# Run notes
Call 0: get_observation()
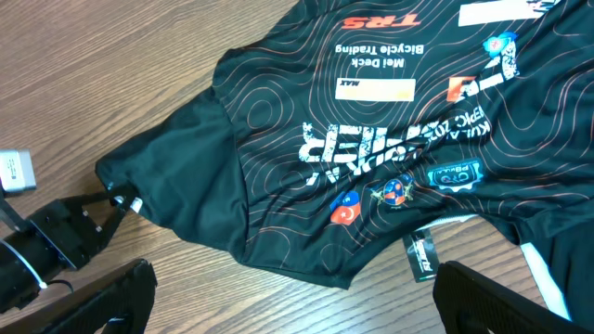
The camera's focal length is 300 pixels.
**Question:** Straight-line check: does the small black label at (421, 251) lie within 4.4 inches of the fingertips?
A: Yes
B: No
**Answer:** B: No

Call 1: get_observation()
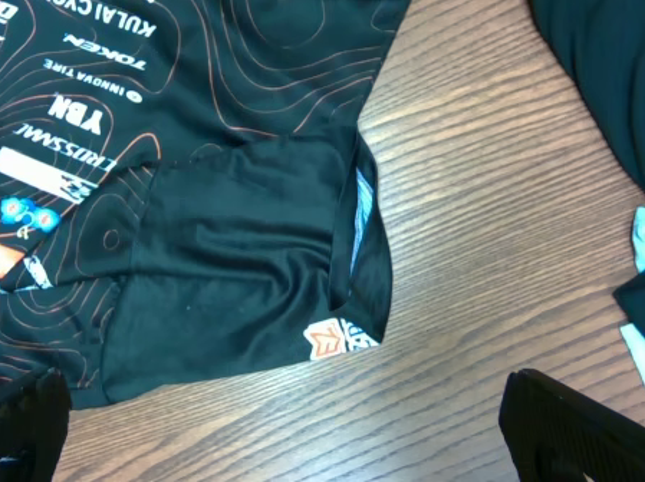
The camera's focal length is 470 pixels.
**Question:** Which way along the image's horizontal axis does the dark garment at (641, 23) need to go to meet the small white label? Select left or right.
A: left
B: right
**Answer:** A: left

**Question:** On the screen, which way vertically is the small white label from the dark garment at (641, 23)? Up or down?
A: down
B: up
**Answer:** A: down

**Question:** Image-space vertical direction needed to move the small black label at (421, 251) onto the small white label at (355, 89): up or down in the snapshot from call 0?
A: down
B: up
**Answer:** B: up

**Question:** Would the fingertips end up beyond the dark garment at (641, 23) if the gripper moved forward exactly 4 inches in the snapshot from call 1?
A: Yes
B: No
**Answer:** B: No

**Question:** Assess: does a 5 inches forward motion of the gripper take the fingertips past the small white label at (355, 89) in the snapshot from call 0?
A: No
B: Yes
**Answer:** A: No

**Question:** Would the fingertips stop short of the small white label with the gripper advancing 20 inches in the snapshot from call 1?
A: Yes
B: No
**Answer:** B: No

